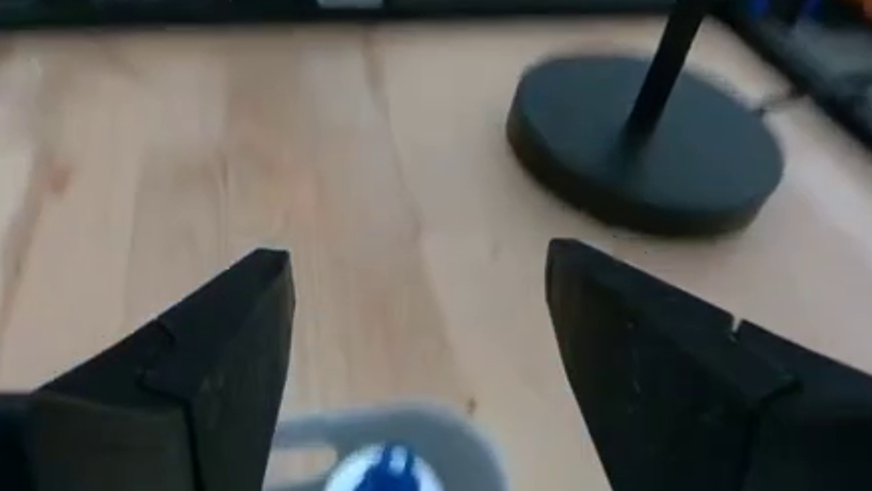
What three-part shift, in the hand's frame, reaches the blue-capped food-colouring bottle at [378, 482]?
left: 0.3 in, then down: 1.9 in, then back: 0.0 in
